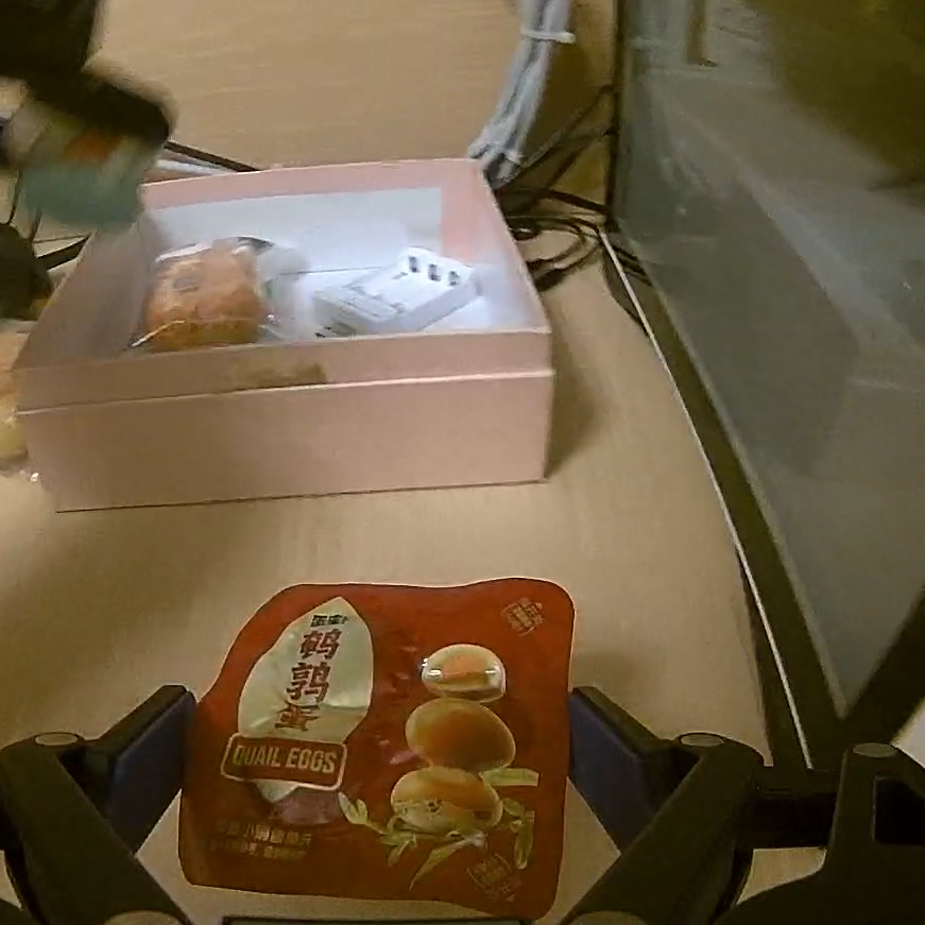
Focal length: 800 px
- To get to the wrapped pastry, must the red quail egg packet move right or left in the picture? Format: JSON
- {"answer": "left"}
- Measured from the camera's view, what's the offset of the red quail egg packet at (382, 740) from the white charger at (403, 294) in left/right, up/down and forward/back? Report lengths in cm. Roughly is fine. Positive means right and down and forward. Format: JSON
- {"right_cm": -1, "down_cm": 15, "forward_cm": -29}
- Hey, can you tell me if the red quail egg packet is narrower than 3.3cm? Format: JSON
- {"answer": false}
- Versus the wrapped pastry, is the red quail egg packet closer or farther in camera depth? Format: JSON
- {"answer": "closer"}
